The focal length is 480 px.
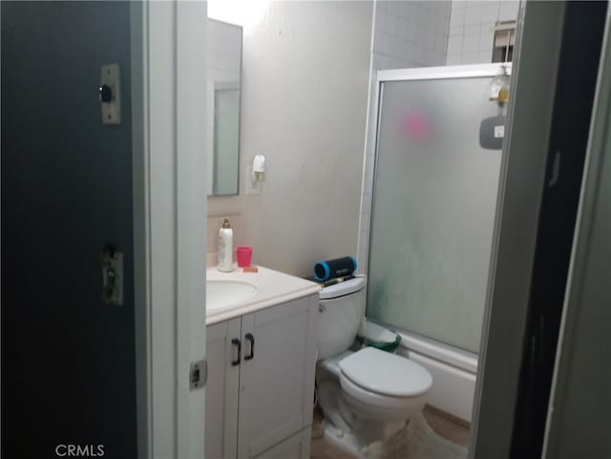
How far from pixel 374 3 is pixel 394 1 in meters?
0.16

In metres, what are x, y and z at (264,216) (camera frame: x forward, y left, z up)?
(2.16, 0.18, 0.06)

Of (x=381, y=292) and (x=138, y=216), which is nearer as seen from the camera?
(x=138, y=216)

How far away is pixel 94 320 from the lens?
103cm

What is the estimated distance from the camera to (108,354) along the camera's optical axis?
3.27 ft

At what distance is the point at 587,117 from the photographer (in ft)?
1.21

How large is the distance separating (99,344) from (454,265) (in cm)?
182

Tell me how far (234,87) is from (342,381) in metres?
1.29

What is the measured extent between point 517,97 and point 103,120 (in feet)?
2.51

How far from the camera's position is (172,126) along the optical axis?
0.82 metres

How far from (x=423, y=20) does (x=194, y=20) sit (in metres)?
2.28

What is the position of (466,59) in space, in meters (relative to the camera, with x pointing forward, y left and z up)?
(2.97, -1.00, 1.05)

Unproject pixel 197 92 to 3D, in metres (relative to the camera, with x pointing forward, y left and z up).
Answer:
(0.85, 0.19, 0.24)

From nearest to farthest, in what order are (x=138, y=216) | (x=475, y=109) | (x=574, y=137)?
(x=574, y=137), (x=138, y=216), (x=475, y=109)

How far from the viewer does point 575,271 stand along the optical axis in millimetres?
388

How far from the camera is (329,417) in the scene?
227cm

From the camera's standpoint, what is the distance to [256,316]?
1.57 m

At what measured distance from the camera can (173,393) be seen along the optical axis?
92 cm

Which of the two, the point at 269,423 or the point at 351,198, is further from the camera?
the point at 351,198

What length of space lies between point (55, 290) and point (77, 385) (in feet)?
0.75

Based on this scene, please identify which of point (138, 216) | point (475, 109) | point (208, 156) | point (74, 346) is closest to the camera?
point (138, 216)

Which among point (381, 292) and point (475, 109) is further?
point (381, 292)

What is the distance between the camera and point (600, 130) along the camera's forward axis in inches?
14.5
